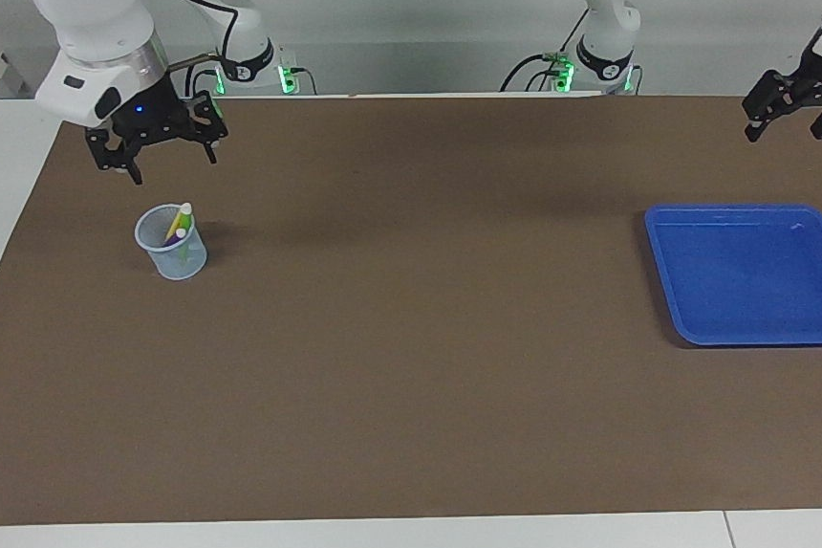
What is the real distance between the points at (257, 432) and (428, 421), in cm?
24.8
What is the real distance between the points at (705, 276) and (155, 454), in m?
0.905
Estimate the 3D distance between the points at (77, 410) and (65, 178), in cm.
46.3
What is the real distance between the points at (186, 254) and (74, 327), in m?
0.204
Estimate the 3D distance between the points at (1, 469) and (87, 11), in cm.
67.9
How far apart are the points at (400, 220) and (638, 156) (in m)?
0.492
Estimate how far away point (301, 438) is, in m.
0.844
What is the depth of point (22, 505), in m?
0.786
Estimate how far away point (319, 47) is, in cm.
190.1
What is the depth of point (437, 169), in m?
1.136
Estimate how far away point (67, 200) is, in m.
1.076
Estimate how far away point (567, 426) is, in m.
0.861
